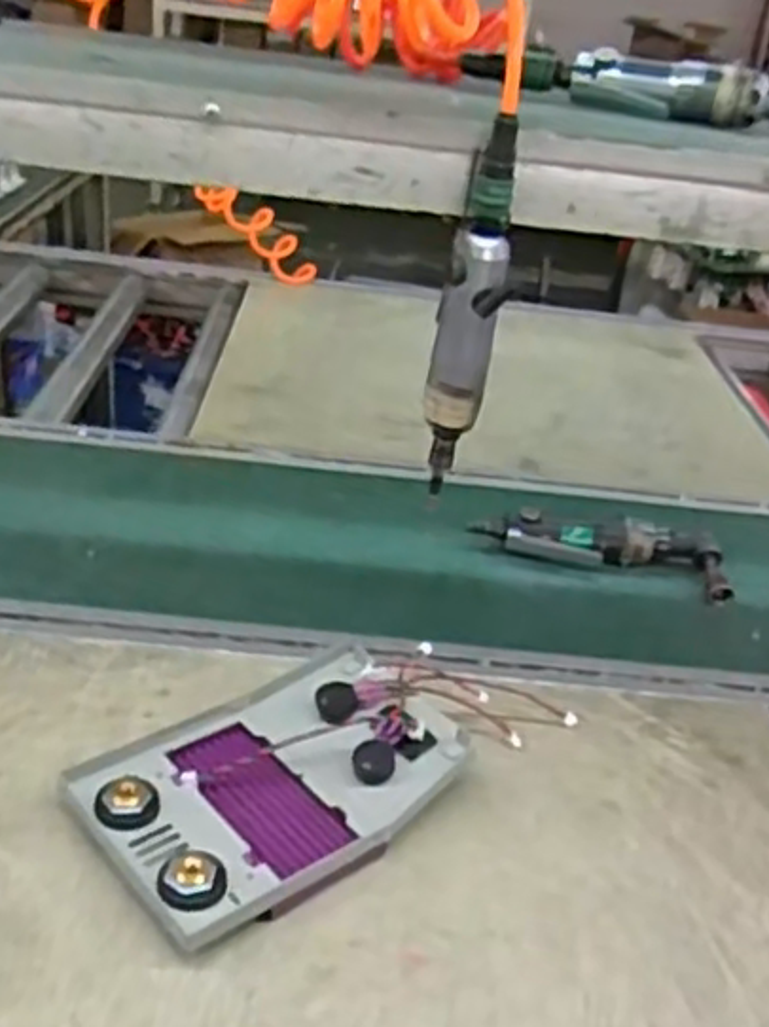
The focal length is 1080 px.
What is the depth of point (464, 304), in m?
0.720
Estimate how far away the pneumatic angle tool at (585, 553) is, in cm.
101.0
